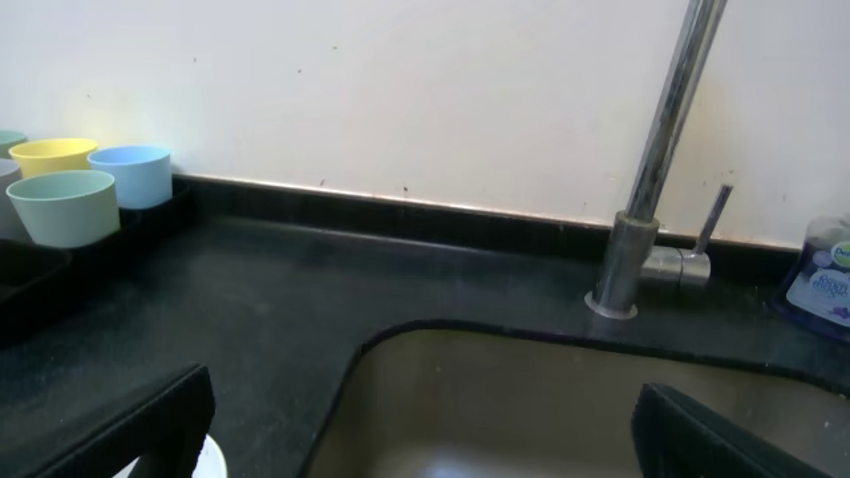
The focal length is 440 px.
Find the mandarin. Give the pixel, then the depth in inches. Not found
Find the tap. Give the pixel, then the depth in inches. (651, 173), 14.0 inches
